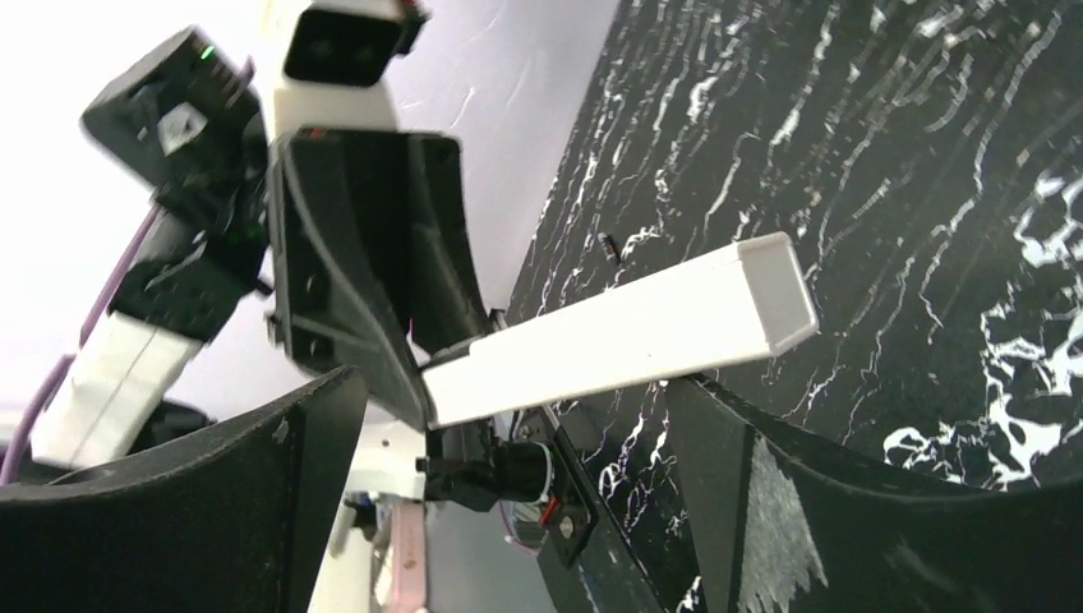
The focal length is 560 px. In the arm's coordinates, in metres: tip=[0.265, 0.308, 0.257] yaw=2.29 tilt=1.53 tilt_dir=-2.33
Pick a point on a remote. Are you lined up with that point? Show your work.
Remote: pixel (613, 339)
Where the gripper would land, going straight down: (541, 384)
Offset right in the picture ≈ 0.028 m
Offset up in the picture ≈ 0.000 m
Picture right, in the arm's axes = (cos(yaw), sin(yaw)) = (cos(2.29), sin(2.29)) = (-0.659, 0.752)
Picture up, in the arm's axes = (-sin(yaw), cos(yaw)) = (-0.752, -0.659)
Move = offset right × picture right + offset up × picture up = 0.028 × (-0.659, 0.752) + 0.000 × (-0.752, -0.659) = (-0.018, 0.021) m
Goal = tip + move = (0.265, 0.308) + (-0.018, 0.021) = (0.247, 0.329) m
Distance to move = √((-0.018)² + 0.021²) = 0.028 m
Lined up (within 0.02 m)? 0.028 ≥ 0.02, so no
